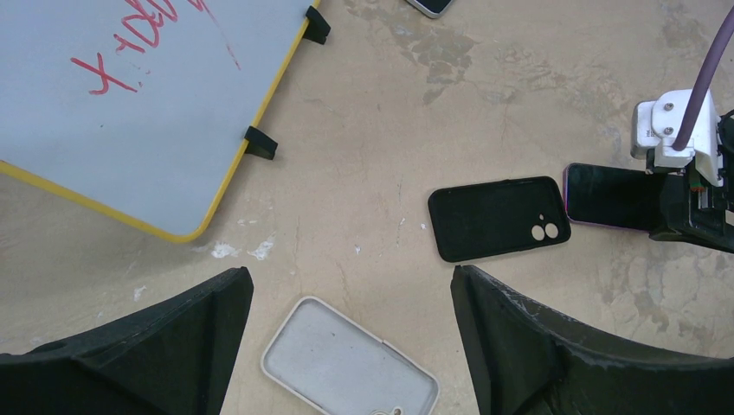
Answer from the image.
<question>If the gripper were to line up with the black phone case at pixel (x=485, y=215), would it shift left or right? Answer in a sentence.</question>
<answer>Measured against the claw, the black phone case at pixel (x=485, y=215) lies right.</answer>
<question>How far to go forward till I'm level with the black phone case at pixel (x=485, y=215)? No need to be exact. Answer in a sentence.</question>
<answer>The forward distance from the fingertips along the approach axis to the black phone case at pixel (x=485, y=215) is 0.18m.</answer>
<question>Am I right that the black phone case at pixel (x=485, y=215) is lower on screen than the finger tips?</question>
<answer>No.</answer>
